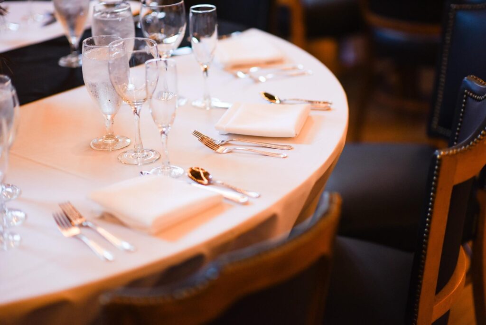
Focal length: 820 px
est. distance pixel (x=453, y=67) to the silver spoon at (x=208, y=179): 0.79 metres
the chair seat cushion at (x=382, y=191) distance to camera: 1.76 metres
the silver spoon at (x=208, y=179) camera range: 1.29 metres
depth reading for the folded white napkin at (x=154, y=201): 1.20 metres
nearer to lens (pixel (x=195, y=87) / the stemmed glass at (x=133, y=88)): the stemmed glass at (x=133, y=88)
